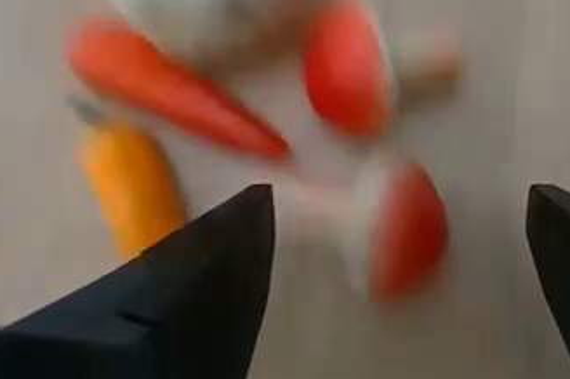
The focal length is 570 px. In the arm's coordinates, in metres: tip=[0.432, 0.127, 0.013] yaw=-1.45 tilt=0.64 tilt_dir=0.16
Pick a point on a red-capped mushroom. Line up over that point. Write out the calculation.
Red-capped mushroom: pixel (395, 228)
Going straight down, the gripper lands at: (406, 221)
Gap right in the image: about -0.002 m
Gap up in the image: about -0.002 m
Image right, in the arm's axes = (cos(yaw), sin(yaw)) = (cos(-1.45), sin(-1.45)) = (0.121, -0.993)
Image up, in the arm's axes = (-sin(yaw), cos(yaw)) = (0.993, 0.121)
Move = gap right * image right + gap up * image up = -0.002 * (0.121, -0.993) + (-0.002) * (0.993, 0.121) = (-0.002, 0.002) m
New position = tip + move = (0.432, 0.127) + (-0.002, 0.002) = (0.430, 0.129) m
Distance to move = sqrt((-0.002)^2 + 0.002^2) = 0.003 m
Lined up to begin with (within 0.02 m)? 0.003 < 0.02, so yes
